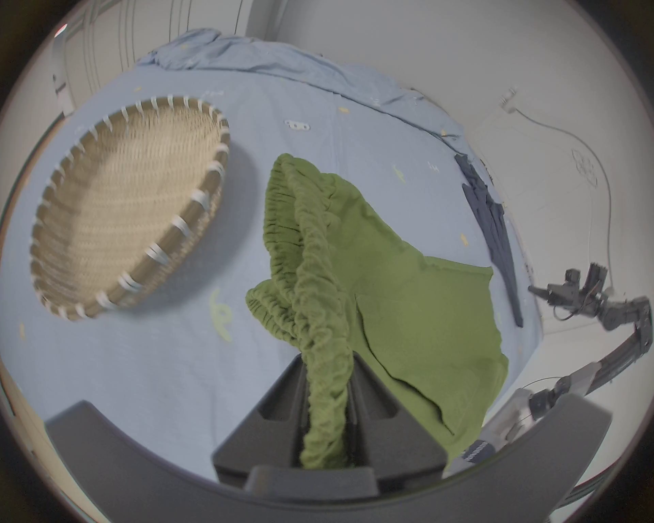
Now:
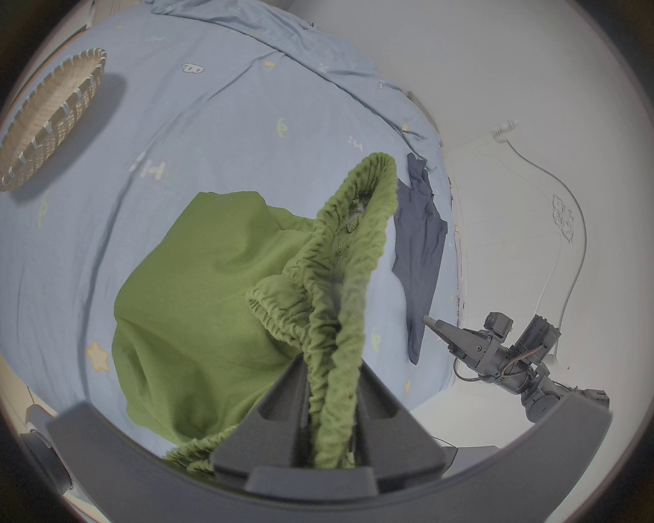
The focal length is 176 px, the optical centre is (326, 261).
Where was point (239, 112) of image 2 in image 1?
[371, 167]
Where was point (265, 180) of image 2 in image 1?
[420, 223]
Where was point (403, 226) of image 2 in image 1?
[484, 223]
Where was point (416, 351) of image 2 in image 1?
[520, 316]
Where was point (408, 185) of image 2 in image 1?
[469, 185]
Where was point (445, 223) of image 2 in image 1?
[499, 205]
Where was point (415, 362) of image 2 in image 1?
[521, 325]
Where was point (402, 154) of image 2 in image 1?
[453, 159]
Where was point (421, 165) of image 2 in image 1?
[466, 162]
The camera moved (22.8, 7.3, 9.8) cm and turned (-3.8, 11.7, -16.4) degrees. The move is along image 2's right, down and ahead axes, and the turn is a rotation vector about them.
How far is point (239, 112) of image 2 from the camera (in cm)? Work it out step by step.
Match in image 1: (371, 167)
Lens distortion: too large to triangulate
Depth ≈ 22.8 cm
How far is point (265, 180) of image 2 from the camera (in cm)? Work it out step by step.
Match in image 1: (420, 223)
Lens distortion: too large to triangulate
Depth ≈ 24.8 cm
